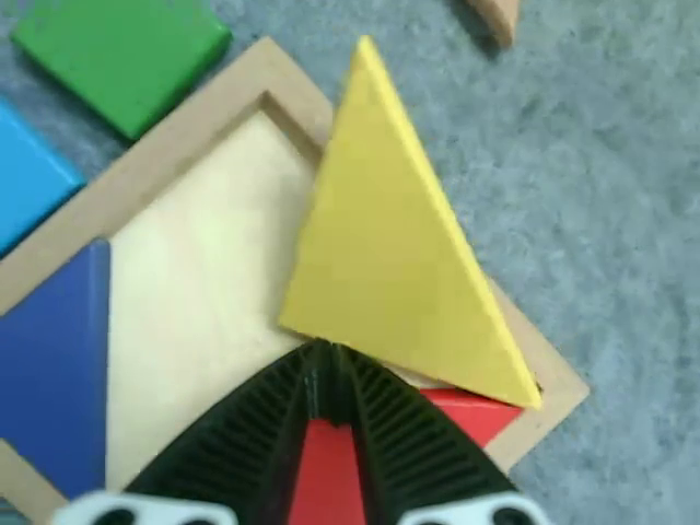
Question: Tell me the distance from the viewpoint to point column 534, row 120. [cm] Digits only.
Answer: 13.1

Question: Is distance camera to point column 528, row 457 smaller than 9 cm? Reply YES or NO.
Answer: NO.

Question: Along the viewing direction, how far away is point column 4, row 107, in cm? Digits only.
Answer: 11.0

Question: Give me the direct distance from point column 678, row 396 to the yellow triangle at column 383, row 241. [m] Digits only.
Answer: 0.101

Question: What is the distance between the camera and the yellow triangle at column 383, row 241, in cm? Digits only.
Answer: 10.2

